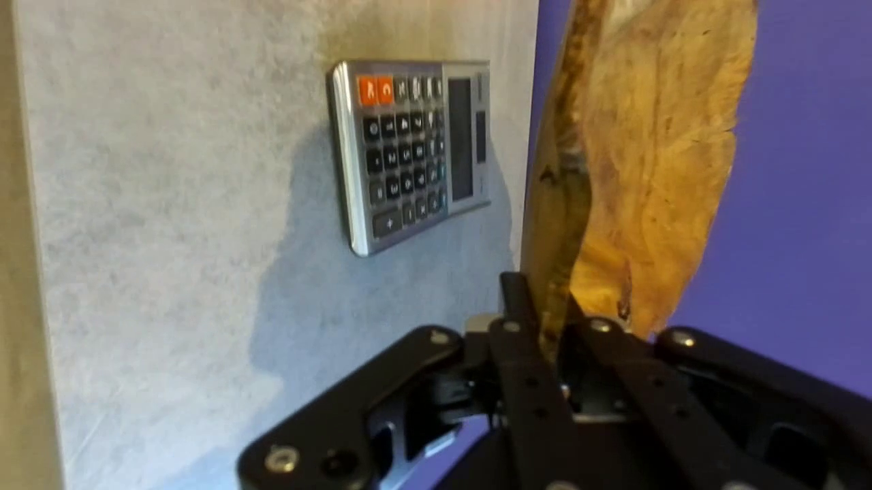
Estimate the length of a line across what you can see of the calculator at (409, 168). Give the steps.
Real size ~ 10.0 cm
Edges: (408, 61), (410, 236)
Size in the image = sqrt((410 - 408)**2 + (236 - 61)**2) = 175 px
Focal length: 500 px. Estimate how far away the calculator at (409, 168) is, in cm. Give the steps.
Distance from the camera = focal length * real size / size in the image = 500 * 10.0 / 175 = 28.6 cm
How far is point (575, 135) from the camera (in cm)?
12.0
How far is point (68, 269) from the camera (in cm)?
15.0
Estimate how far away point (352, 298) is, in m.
0.281
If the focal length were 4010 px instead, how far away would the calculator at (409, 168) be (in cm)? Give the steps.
Distance from the camera = focal length * real size / size in the image = 4010 * 10.0 / 175 = 229.1 cm
